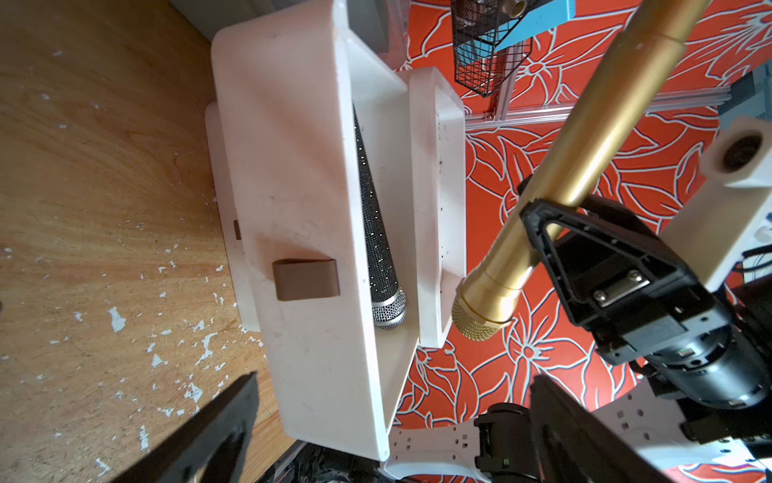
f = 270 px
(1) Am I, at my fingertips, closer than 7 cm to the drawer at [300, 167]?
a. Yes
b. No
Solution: b.
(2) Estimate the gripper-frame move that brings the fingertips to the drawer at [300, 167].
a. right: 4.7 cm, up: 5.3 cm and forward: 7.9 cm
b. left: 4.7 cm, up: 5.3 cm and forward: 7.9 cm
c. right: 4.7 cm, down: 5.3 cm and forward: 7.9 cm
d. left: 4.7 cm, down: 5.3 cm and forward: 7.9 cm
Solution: b.
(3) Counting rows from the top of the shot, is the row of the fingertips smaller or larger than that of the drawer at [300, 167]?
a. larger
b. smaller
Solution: a.
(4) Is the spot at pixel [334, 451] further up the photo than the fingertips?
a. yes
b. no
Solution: b.
